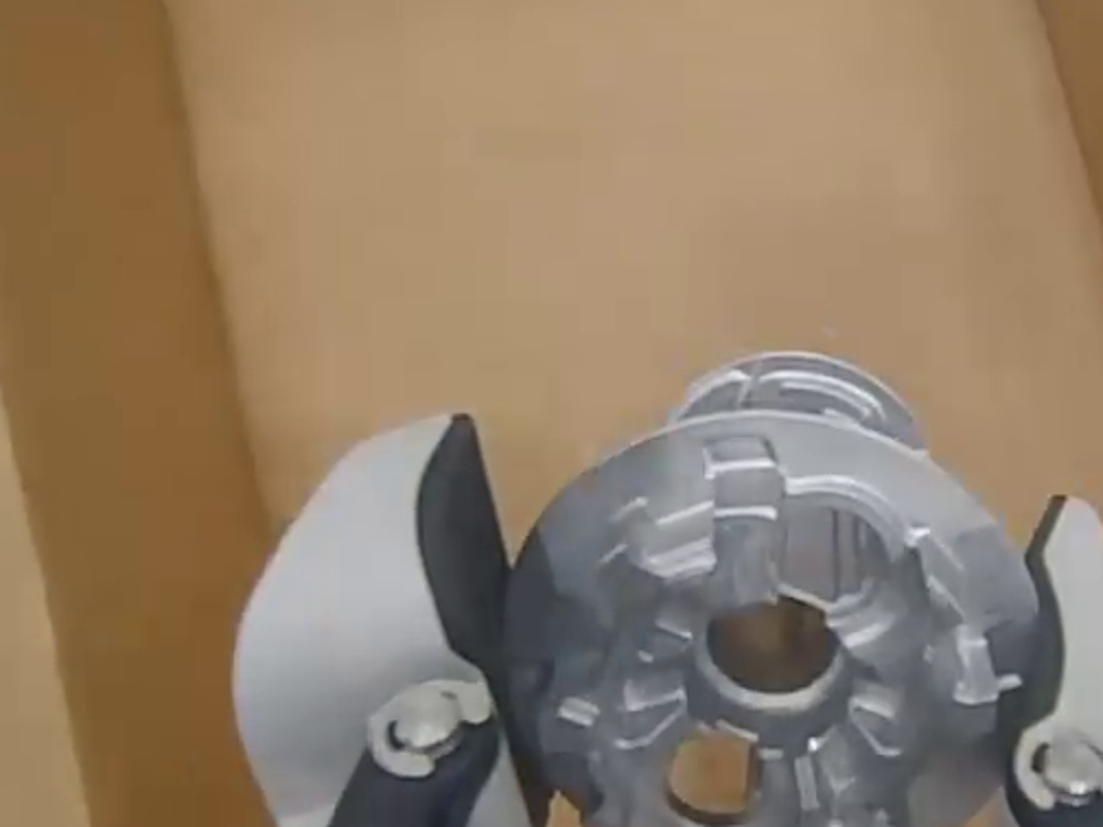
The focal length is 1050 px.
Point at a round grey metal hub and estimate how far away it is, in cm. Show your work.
Pixel: (764, 626)
Opposite edges: (574, 804), (968, 494)
Apparent size = √((968 - 574)² + (804 - 494)²) = 501 px
True size ≈ 5.6 cm
Distance = focal length × true size / apparent size = 1050 × 5.6 / 501 = 11.7 cm
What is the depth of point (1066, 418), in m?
0.245
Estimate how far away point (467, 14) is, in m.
0.251
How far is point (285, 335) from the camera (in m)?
0.244
